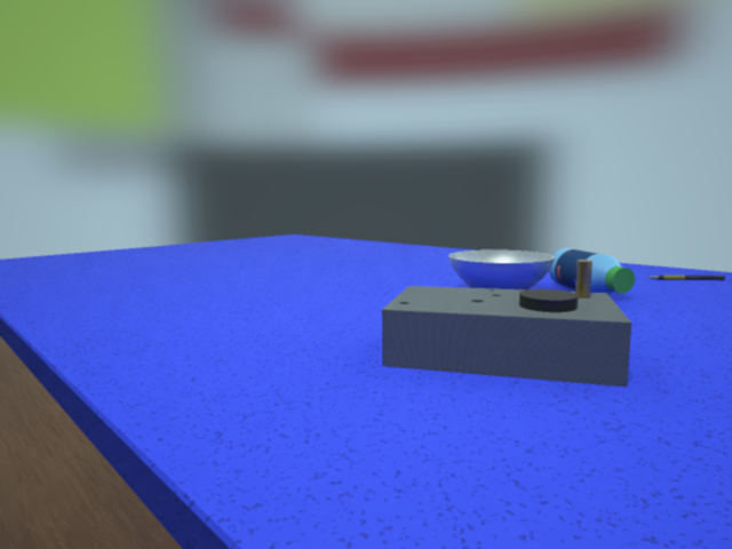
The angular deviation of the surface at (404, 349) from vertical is 0 deg.
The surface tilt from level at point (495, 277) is 56 deg.
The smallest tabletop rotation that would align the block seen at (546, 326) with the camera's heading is 73 deg.
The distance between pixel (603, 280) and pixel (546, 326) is 294 millimetres.
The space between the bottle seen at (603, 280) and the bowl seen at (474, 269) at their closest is 25 millimetres.
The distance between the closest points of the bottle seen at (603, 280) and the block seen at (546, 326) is 176 millimetres.
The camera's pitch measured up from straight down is 81 deg.
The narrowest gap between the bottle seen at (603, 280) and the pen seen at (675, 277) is 106 millimetres.
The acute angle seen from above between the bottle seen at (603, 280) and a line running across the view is 77 deg.
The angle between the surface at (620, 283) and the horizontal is 89 deg.
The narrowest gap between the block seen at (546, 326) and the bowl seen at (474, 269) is 137 millimetres.
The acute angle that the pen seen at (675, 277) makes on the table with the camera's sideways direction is 8 deg.
